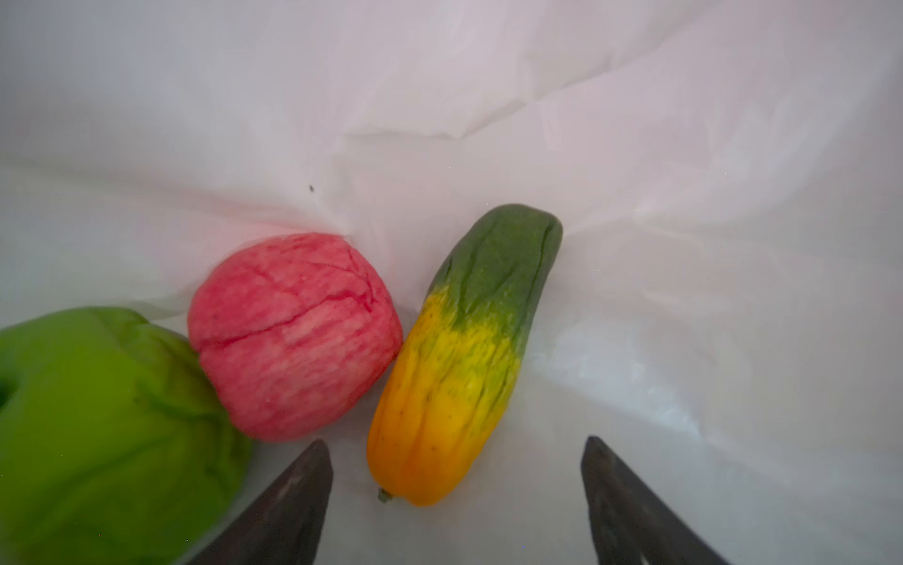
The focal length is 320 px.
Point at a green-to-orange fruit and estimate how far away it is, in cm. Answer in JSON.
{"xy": [455, 373], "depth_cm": 11.0}
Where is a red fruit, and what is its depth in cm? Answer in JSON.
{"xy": [292, 337], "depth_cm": 10.7}
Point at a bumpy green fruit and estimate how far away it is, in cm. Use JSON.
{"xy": [97, 429], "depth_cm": 8.3}
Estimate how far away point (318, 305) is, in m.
0.11
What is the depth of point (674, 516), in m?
0.06
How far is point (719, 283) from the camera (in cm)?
18.7
